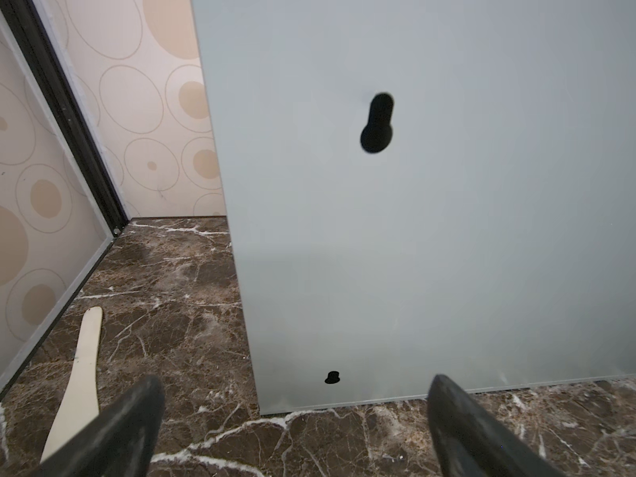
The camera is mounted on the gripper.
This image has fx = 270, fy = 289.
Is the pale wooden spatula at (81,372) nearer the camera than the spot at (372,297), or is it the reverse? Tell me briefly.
The spot at (372,297) is nearer the lens.
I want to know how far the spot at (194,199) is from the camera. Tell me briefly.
Its depth is about 564 mm.
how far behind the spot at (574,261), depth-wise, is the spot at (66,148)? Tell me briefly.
Around 233 mm, I think.
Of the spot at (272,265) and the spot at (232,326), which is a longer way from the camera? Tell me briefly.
The spot at (232,326) lies farther out.
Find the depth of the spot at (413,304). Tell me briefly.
204 mm or so.
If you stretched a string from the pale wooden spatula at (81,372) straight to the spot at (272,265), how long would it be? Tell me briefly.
They're about 318 mm apart.
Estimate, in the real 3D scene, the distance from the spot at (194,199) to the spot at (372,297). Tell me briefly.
Just about 498 mm.
